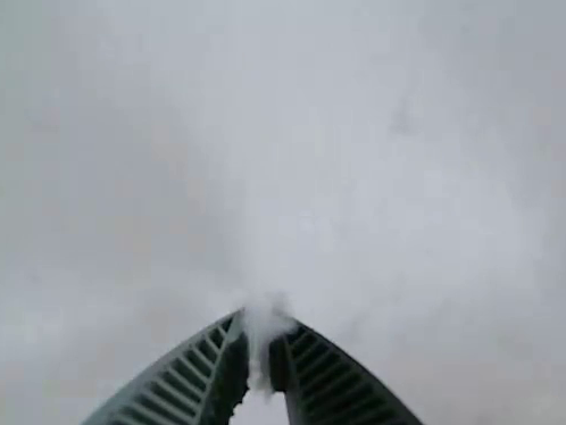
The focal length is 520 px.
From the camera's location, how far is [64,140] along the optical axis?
12.6cm

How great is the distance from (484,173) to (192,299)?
8.2 centimetres

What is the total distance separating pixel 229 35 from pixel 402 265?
2.86 inches

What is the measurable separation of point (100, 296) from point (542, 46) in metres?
0.13

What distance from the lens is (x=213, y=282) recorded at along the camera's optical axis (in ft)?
0.44

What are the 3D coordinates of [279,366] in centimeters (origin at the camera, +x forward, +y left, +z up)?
(12.4, 0.1, -3.7)

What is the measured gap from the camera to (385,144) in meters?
0.13

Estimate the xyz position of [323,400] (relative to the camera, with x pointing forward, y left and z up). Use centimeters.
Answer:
(10.1, -0.8, -3.7)

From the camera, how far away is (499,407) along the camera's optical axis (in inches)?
5.64

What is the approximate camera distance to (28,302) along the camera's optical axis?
0.429ft

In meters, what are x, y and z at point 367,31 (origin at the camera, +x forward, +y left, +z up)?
(0.128, -0.020, 0.044)

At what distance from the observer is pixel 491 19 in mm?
129

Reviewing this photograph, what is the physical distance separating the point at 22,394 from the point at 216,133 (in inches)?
3.36

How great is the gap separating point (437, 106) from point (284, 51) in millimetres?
40

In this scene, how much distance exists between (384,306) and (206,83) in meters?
0.07

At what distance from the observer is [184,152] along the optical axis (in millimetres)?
129

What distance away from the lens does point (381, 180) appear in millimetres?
133

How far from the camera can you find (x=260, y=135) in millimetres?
129
